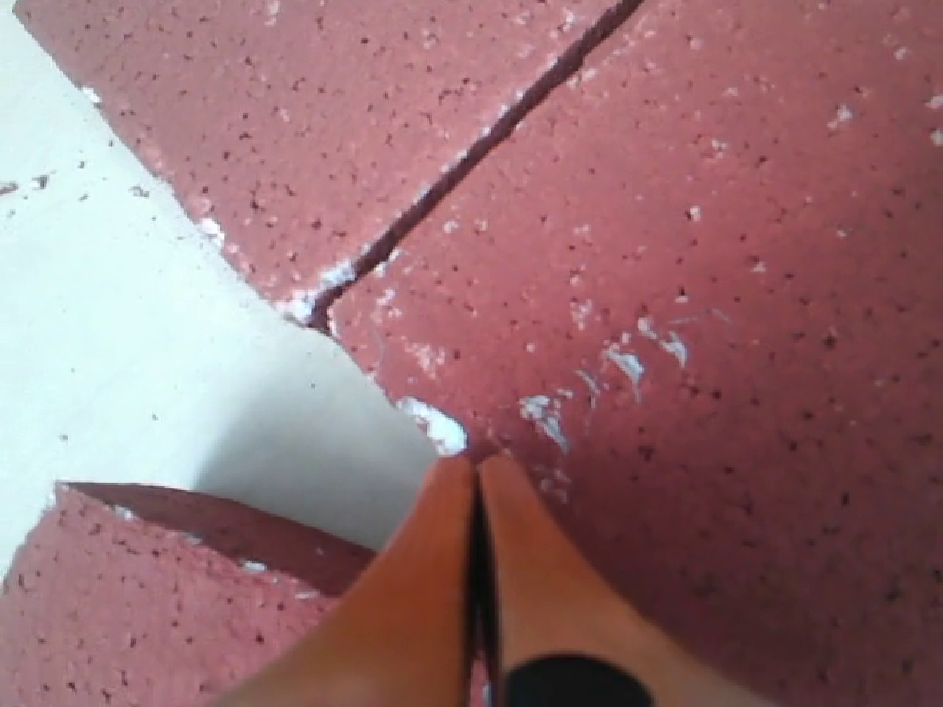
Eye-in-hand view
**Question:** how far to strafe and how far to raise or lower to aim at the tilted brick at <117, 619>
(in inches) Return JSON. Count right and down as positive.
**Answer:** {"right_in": -3, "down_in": 1}

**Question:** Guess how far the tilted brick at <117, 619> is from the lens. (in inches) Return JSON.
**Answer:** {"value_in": 5}

